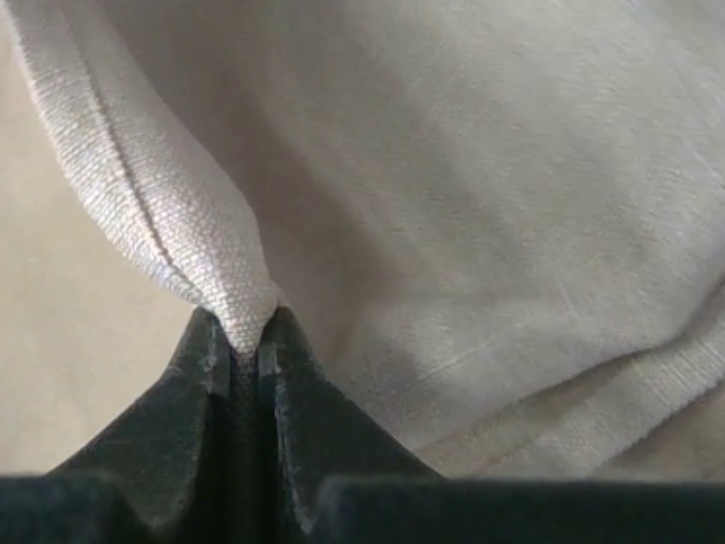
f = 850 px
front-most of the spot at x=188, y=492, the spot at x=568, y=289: The spot at x=188, y=492
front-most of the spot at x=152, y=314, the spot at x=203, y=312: The spot at x=203, y=312
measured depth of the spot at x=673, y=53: 0.132 m
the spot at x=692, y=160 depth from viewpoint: 0.134 m
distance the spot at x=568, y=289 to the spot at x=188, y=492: 0.094 m
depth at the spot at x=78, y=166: 0.131 m
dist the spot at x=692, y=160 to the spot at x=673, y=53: 0.016 m
